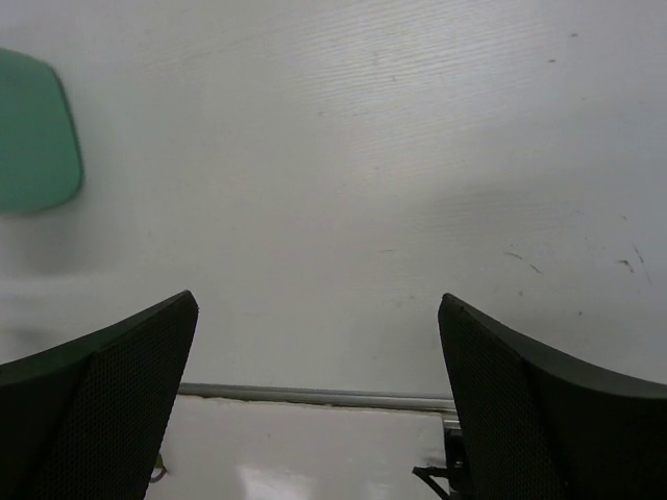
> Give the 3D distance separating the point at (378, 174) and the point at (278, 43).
Just about 16.1 cm.
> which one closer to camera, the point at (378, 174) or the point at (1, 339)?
Closer: the point at (378, 174)
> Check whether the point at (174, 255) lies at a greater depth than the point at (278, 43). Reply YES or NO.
YES
